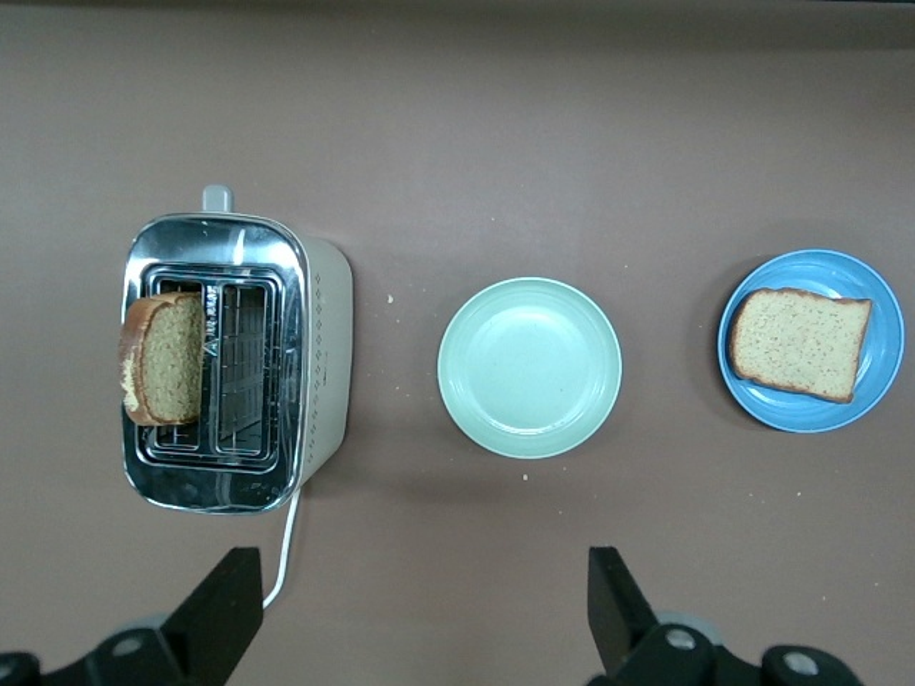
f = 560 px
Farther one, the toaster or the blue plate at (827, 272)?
blue plate
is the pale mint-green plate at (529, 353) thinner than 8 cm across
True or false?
False.
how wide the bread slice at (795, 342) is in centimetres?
13.8
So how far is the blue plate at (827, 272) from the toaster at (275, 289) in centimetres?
56.9
